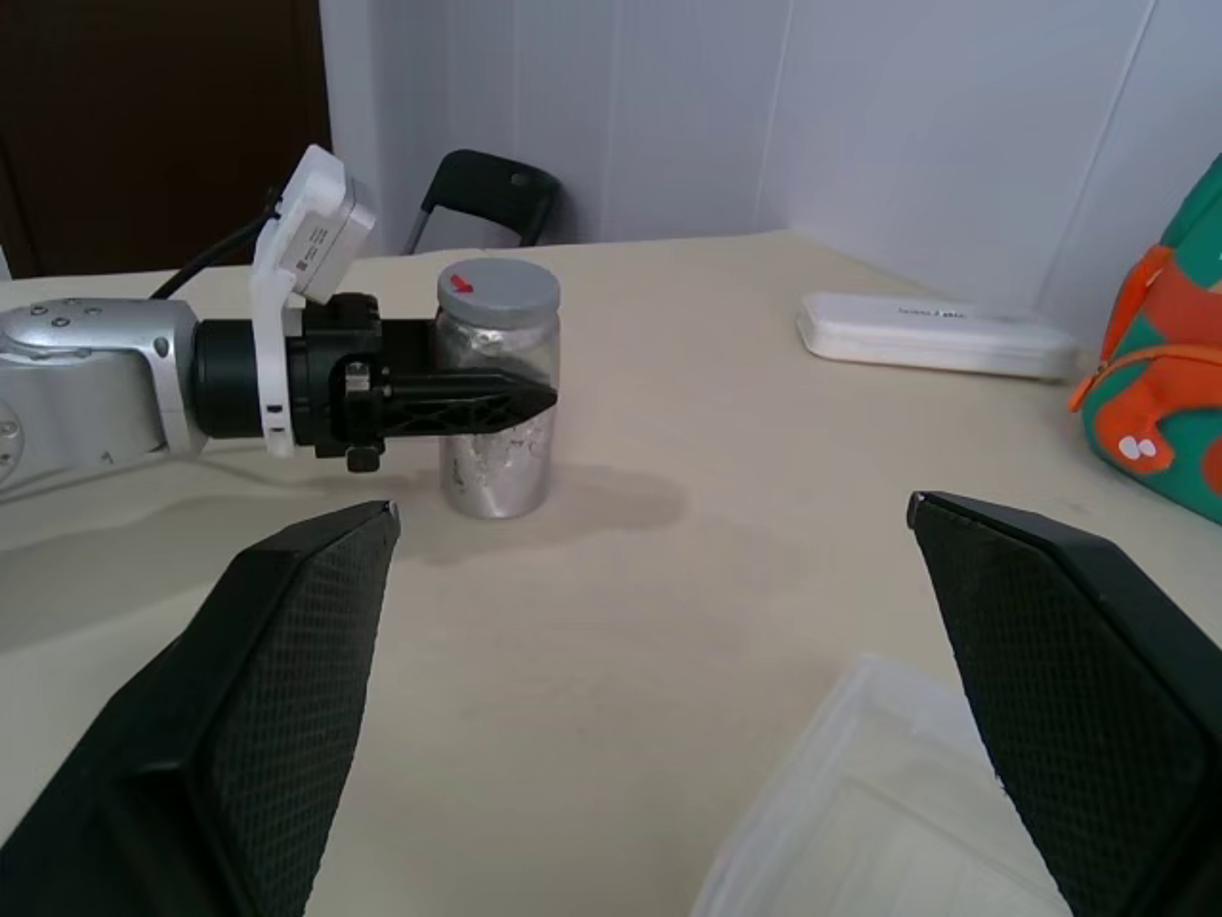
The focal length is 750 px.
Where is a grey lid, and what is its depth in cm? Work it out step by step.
Pixel: (503, 295)
Endpoints: (438, 294), (558, 294)
Span in the image = 558 - 438 = 120 px
Physical span ~ 4.8 cm
Distance = focal length * physical span / span in the image = 750 * 4.8 / 120 = 30.0 cm
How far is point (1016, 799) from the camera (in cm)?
7.7
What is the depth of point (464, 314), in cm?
28.9
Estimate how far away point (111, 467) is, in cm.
26.4
